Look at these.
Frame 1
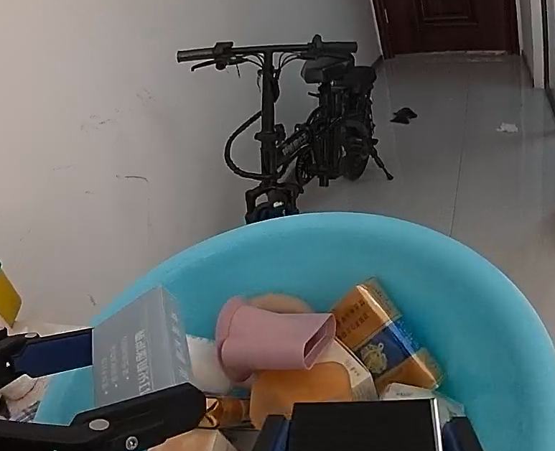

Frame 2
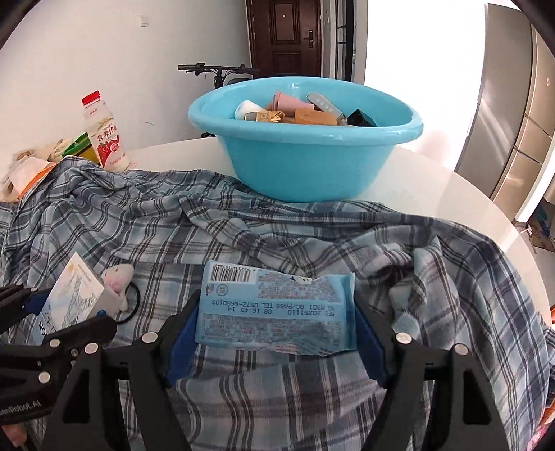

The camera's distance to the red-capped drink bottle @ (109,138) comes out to 0.3 m.
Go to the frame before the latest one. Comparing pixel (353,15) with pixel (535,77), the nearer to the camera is pixel (535,77).
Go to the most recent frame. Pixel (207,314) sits 0.1 m from the camera.
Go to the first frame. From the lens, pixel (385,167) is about 2.0 m away.
